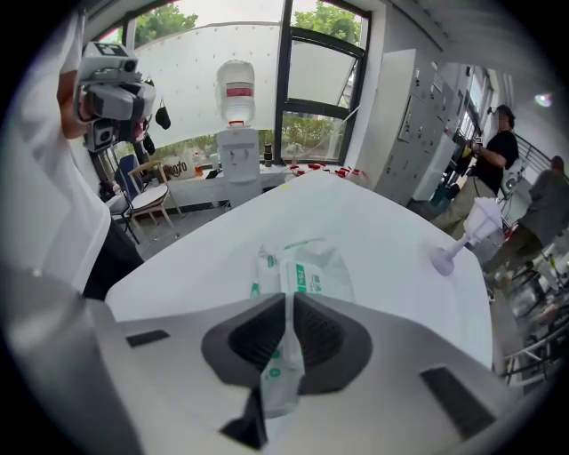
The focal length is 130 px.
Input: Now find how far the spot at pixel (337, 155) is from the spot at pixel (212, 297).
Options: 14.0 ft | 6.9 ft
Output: 6.9 ft
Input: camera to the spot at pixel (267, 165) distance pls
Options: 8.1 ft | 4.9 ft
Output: 4.9 ft
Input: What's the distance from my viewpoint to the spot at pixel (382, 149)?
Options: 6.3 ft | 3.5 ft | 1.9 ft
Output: 3.5 ft
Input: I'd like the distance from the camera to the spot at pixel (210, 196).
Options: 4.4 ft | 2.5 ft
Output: 4.4 ft
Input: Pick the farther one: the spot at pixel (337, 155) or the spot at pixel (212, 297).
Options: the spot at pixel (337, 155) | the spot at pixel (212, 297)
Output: the spot at pixel (337, 155)
